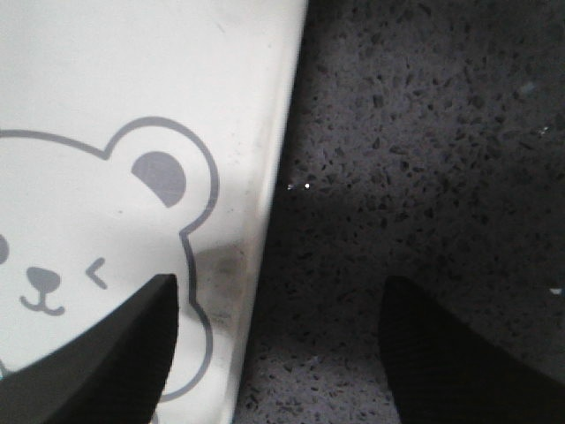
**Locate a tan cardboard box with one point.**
This image doesn't seem to have a tan cardboard box in it.

